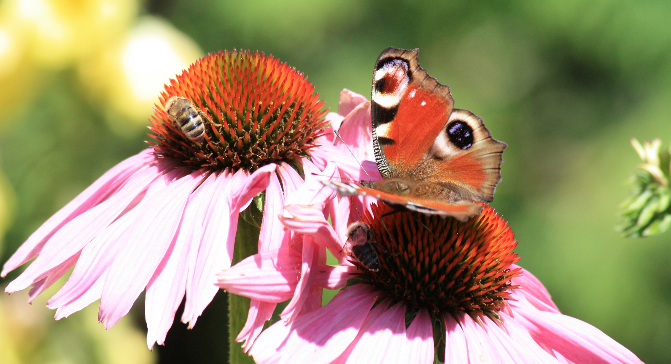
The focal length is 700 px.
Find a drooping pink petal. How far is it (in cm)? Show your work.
Pixel: (269, 244)
Endpoints: (246, 351), (285, 163)
Size in the image = √((285 − 246)² + (351 − 163)²) = 192 px
Actual size ≈ 3.4 cm
Distance = focal length × actual size / size in the image = 700 × 3.4 / 192 = 12.4 cm
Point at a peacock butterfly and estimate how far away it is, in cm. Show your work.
Pixel: (426, 144)
Endpoints: (378, 58), (468, 217)
Size in the image = √((468 − 378)² + (217 − 58)²) = 183 px
Actual size ≈ 3.8 cm
Distance = focal length × actual size / size in the image = 700 × 3.8 / 183 = 14.5 cm
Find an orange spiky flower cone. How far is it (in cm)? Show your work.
Pixel: (241, 112)
Endpoints: (151, 121), (323, 105)
Size in the image = √((323 − 151)² + (121 − 105)²) = 173 px
Actual size ≈ 3.5 cm
Distance = focal length × actual size / size in the image = 700 × 3.5 / 173 = 14.2 cm
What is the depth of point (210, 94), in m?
0.146
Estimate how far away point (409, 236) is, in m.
0.131
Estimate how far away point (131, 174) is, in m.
0.151
